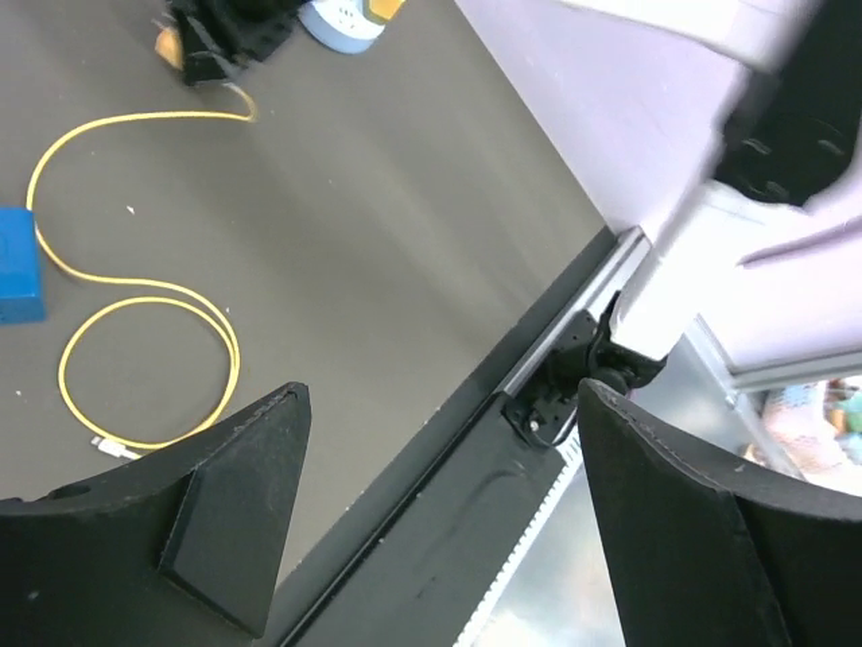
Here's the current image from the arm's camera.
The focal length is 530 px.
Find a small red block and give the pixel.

Small red block not found

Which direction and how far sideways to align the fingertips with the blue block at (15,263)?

Left by 25.8 centimetres

